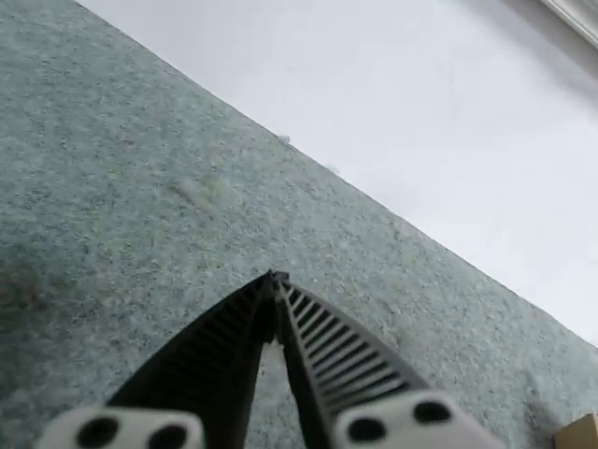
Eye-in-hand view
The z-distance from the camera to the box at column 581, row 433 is 33 cm.
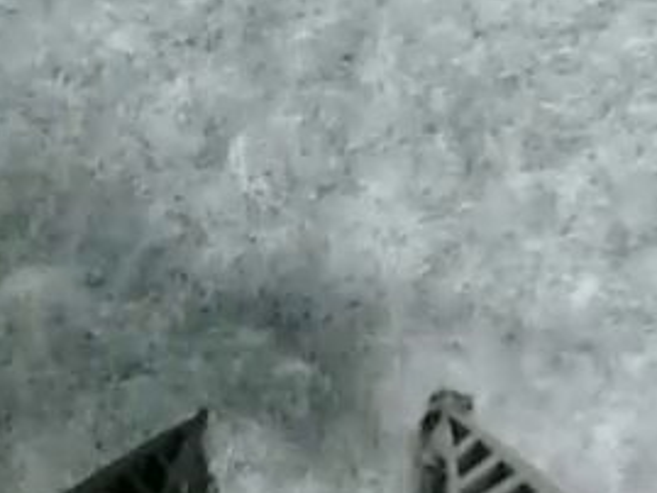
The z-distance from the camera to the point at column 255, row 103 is 14 cm.
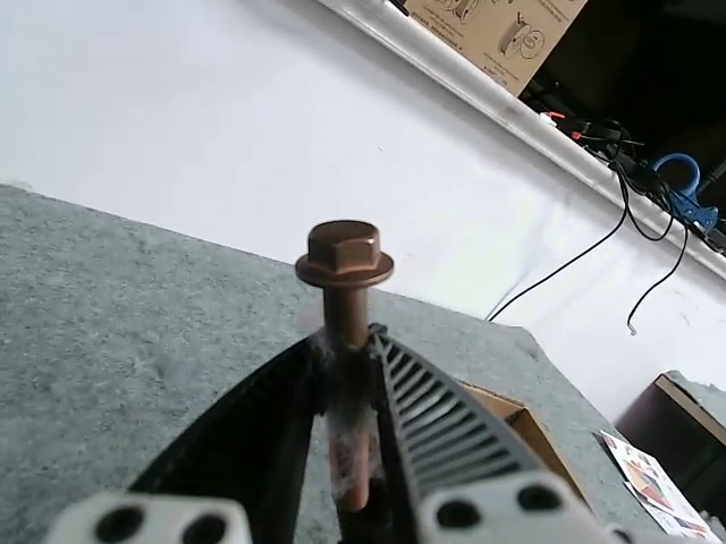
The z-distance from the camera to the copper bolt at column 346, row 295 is 11 cm.
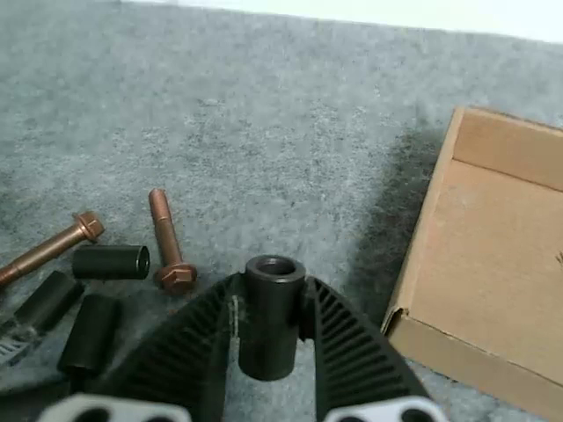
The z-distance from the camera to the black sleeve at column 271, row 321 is 12 cm.
